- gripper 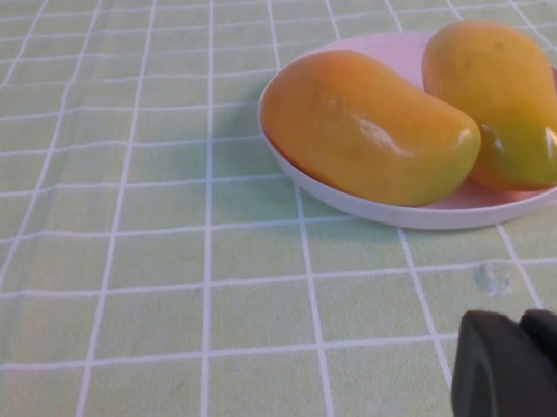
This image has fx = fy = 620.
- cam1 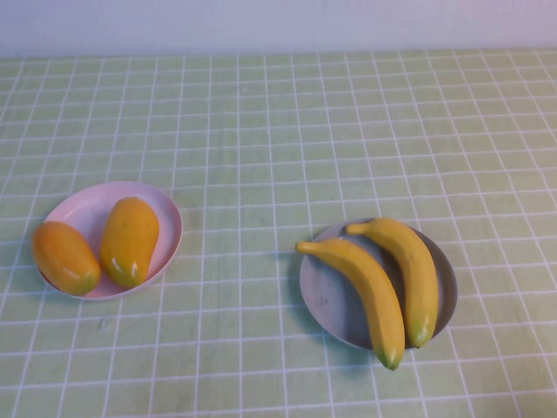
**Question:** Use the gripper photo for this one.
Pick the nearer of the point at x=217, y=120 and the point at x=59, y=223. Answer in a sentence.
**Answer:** That would be the point at x=59, y=223.

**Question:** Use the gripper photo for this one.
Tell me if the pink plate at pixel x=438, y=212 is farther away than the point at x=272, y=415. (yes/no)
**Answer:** yes

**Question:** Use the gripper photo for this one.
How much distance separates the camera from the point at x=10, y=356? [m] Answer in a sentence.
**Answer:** I'd estimate 0.265 m.

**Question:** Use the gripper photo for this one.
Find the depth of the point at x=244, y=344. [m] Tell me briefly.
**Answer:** Roughly 0.264 m from the viewpoint.

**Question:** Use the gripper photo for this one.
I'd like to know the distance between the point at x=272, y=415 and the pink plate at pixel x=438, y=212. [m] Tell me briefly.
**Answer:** Just about 0.120 m.

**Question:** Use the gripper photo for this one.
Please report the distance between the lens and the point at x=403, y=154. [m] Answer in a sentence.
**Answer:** It's 0.283 m away.

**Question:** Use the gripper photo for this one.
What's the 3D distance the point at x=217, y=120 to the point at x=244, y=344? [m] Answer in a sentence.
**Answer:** That's roughly 0.180 m.

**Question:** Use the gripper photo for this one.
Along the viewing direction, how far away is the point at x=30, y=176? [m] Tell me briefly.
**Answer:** Looks like 0.363 m.

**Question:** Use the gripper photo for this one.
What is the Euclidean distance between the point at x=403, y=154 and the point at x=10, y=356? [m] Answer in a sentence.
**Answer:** They're about 0.192 m apart.

